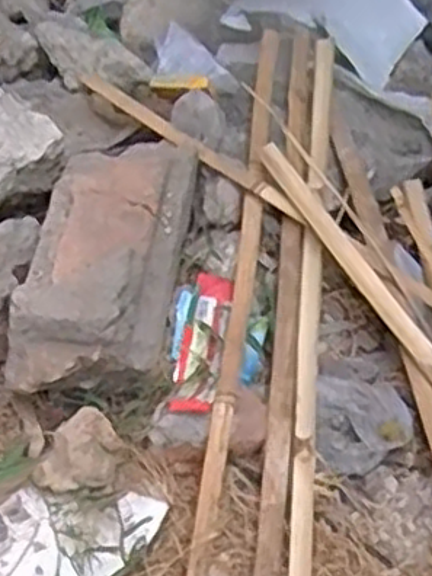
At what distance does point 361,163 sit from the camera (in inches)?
46.22

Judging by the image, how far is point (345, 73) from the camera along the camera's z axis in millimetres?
1277

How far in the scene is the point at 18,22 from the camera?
51.99 inches

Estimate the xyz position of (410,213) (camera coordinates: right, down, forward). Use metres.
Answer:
(0.245, -0.093, 1.187)

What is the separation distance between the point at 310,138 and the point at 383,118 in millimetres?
122

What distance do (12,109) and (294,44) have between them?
0.433m

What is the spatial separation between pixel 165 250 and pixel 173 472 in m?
0.241

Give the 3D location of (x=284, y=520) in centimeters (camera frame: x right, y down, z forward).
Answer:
(6.9, 23.4, 90.2)

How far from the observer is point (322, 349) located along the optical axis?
1.068 metres

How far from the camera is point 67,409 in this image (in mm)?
960

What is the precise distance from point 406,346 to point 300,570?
0.292 m

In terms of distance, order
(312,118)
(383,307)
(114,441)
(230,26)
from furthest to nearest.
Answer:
(230,26)
(312,118)
(383,307)
(114,441)

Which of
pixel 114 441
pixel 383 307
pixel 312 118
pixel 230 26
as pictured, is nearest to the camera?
pixel 114 441

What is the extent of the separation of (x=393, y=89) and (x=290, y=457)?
0.609 meters

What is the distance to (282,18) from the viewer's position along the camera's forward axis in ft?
4.343

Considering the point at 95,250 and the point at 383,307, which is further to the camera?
the point at 383,307

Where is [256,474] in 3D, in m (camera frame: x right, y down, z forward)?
(0.043, 0.199, 0.949)

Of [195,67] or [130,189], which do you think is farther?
[195,67]

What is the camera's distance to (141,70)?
126.1 cm

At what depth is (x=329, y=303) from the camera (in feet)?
3.597

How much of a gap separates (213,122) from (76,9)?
39.2cm

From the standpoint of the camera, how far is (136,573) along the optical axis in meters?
0.861

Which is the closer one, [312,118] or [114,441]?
[114,441]
